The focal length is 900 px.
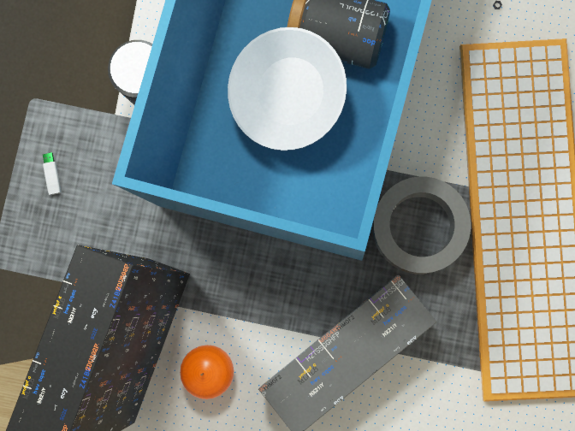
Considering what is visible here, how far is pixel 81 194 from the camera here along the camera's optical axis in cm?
112.5

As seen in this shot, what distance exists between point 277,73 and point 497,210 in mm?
311

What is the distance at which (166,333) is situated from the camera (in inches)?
43.01

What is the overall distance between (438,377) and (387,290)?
5.56 inches

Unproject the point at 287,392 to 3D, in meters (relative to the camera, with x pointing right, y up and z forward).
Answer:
(0.000, -0.201, 1.015)

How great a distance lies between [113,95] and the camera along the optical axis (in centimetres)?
198.7

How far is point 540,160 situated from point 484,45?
6.17 inches

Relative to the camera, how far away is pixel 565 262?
41.82 inches

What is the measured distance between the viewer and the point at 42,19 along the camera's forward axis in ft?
4.994

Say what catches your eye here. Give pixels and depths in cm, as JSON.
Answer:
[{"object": "plug", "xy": [51, 174], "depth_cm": 112.1}, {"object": "jar", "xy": [345, 26], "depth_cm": 103.8}, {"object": "plate", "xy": [287, 88], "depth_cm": 107.1}]

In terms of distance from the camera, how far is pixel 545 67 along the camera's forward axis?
3.550 feet

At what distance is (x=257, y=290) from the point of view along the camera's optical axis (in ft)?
3.605

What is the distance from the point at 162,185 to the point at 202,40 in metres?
0.178

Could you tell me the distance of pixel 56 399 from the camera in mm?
812

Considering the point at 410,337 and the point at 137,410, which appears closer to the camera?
the point at 410,337

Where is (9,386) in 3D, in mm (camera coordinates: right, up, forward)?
(-608, -376, 1988)

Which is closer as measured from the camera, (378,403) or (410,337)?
(410,337)
